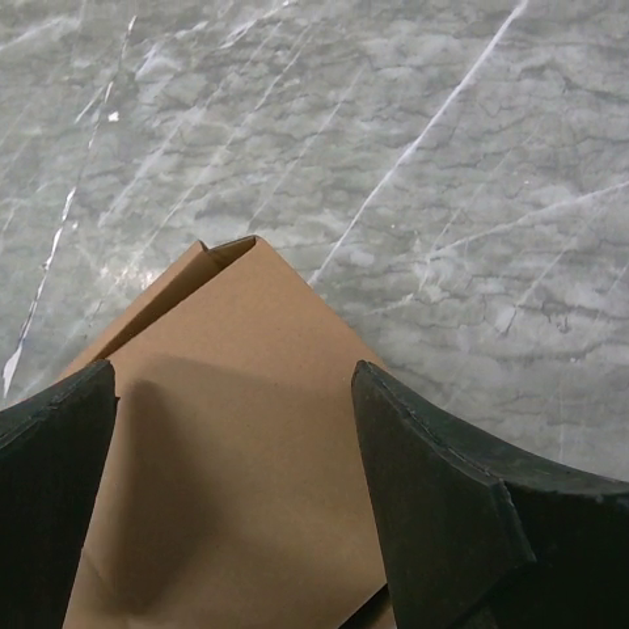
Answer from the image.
How close are the fingertips to the brown box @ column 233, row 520, distance-wise? Reply in plain English.
Roughly 4.1 cm.
